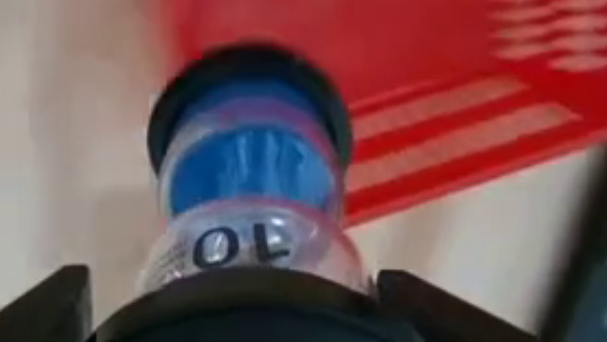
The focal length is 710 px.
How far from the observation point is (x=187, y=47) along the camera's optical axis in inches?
9.60

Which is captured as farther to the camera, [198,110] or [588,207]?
[588,207]

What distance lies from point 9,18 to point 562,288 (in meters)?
0.273

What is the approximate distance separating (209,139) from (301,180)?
19mm

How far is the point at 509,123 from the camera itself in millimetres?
266

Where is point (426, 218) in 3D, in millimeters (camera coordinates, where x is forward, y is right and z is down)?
(320, 50, 20)

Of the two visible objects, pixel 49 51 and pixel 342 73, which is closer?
pixel 49 51

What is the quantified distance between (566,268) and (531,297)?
22 mm

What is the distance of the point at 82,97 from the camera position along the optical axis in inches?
9.29

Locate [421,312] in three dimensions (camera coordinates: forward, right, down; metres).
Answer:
(0.094, 0.014, 0.018)

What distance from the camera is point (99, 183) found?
0.819 ft

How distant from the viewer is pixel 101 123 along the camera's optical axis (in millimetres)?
242

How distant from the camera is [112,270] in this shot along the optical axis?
0.265 meters

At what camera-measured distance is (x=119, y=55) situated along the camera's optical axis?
0.236m

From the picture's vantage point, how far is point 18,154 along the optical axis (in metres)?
0.233

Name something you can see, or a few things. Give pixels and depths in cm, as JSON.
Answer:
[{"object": "small blue sand timer", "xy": [248, 161], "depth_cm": 12.3}]

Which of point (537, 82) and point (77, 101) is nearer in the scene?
point (77, 101)

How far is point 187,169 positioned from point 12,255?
0.484ft
